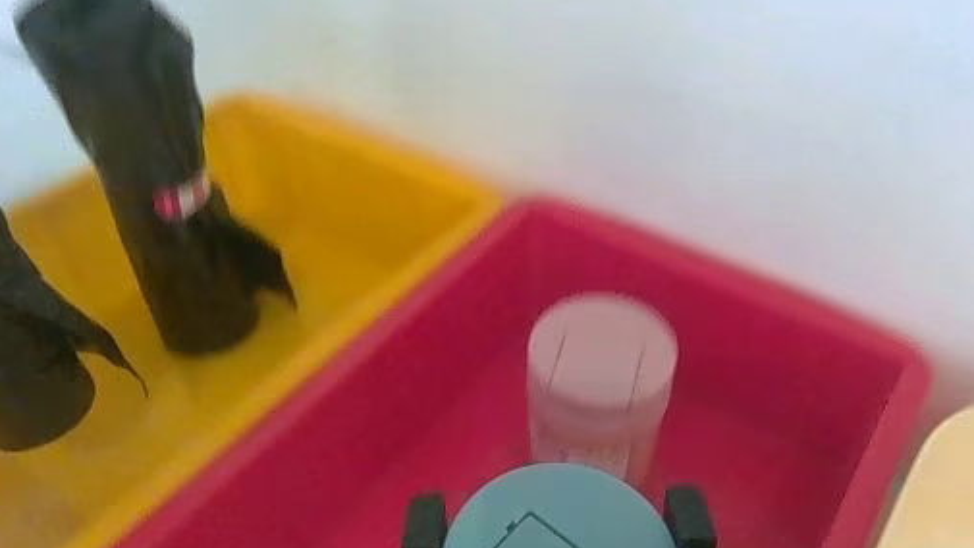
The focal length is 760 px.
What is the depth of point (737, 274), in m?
0.301
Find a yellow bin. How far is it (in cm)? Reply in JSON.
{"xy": [365, 215], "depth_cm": 38.2}
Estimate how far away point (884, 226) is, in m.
0.267
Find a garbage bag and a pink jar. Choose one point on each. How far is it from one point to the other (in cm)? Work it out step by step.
Garbage bag: at (105, 47), depth ≈ 24.7 cm
Pink jar: at (602, 352), depth ≈ 25.1 cm
Gap in the image plane ≈ 19.2 cm
Depth gap = 25.1 − 24.7 = 0.4 cm
Straight-line distance = √(gap in the image plane² + depth gap²) = √(19.2² + 0.4²) = 19.2 cm
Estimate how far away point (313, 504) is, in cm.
27.5
